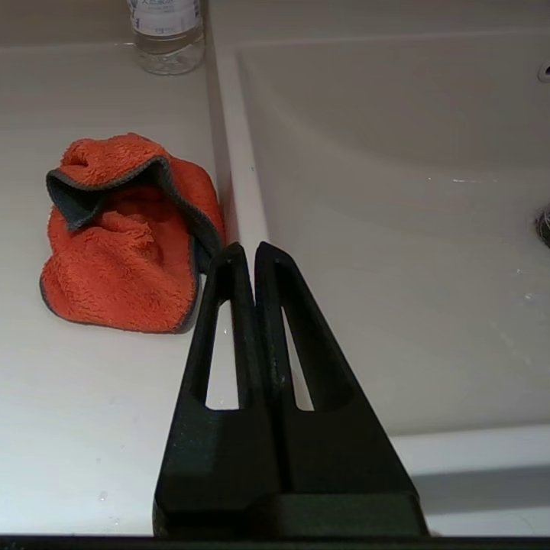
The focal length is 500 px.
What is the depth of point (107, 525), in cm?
22.8
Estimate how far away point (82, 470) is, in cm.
24.3
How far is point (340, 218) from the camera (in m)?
0.401
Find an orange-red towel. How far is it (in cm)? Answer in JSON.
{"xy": [135, 218], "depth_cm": 29.2}
